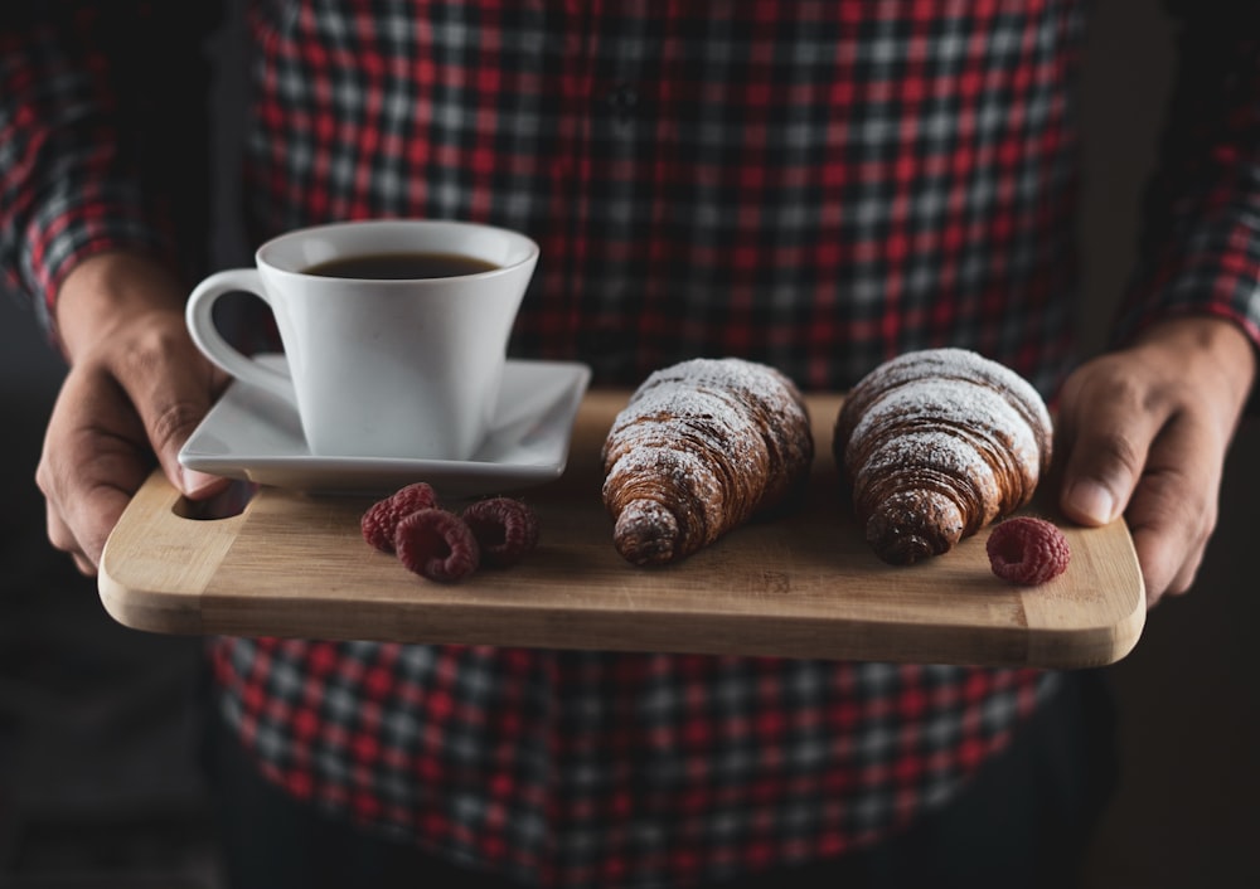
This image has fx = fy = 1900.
Looking at the picture, what's the actual width of the croissant @ x=939, y=450?
around 6.8 cm
Please work out how wide the white ceramic cup is.
around 8.6 cm
width check, the raspberry @ x=436, y=545 vs 4.7 cm: is it wider
(yes/no)
no
What does the white square saucer measure lengthwise?
around 14.6 cm
Say which is more distant from the camera: the raspberry @ x=436, y=545 or the dark trousers.
the dark trousers
Okay, and how long is the wooden serving tray @ x=614, y=594?
around 34.6 cm
